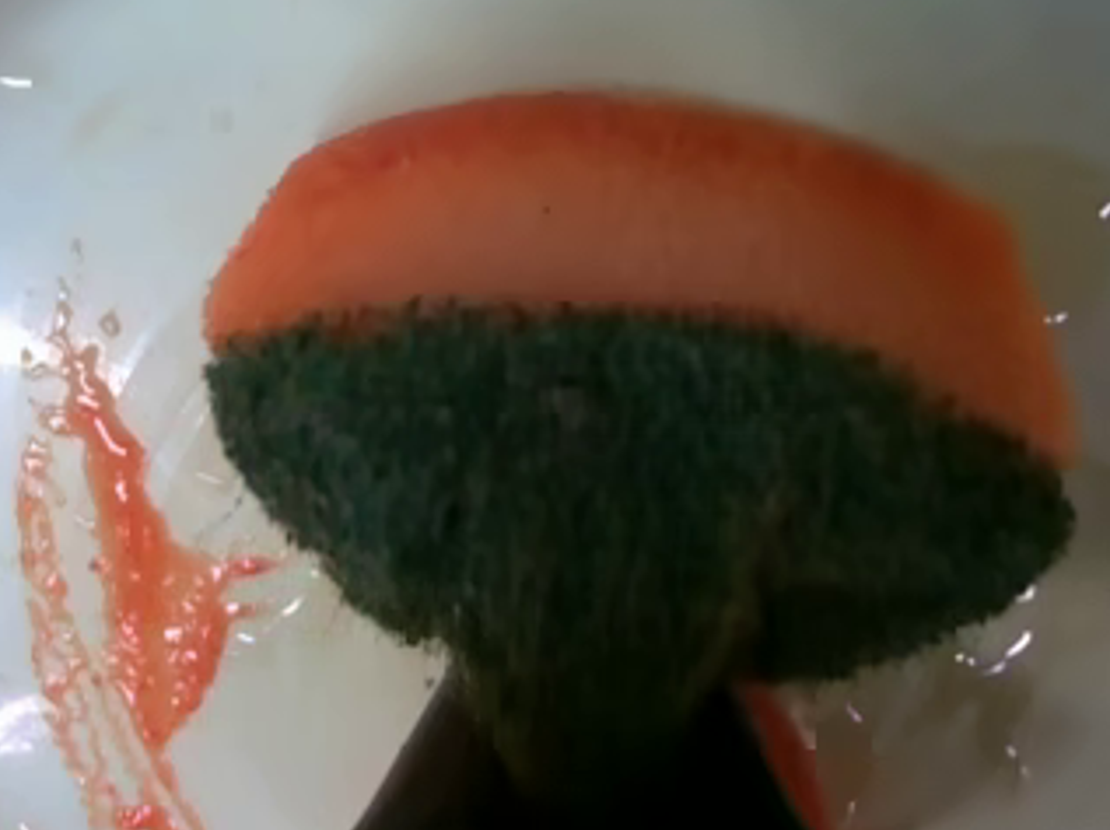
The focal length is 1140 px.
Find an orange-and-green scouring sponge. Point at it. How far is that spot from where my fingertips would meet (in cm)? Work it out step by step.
Where the fingertips would meet: at (582, 664), depth ≈ 9.5 cm
Orange-and-green scouring sponge: at (642, 400), depth ≈ 7.4 cm
Ahead = object depth - fingertip depth = 7.4 - 9.5 = -2.1 cm
Right of the fingertips ≈ 0.4 cm
Down from the fingertips ≈ -2.5 cm
Total distance = √(ahead² + right² + down²) = √((-2.1)² + 0.4² + (-2.5)²) = 3.3 cm
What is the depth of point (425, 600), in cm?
7.2
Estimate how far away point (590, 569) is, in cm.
7.3
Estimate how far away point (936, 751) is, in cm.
11.7
